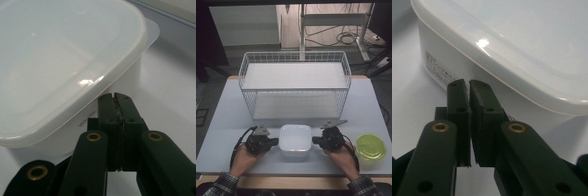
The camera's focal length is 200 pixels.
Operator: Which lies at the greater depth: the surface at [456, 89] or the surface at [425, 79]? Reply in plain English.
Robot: The surface at [425, 79] is the more distant one.
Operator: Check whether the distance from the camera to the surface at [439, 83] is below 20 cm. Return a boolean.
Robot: true
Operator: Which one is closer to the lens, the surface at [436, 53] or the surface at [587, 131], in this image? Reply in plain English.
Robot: That would be the surface at [436, 53].
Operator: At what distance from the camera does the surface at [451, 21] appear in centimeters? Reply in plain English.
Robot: Maybe 8.4 cm.
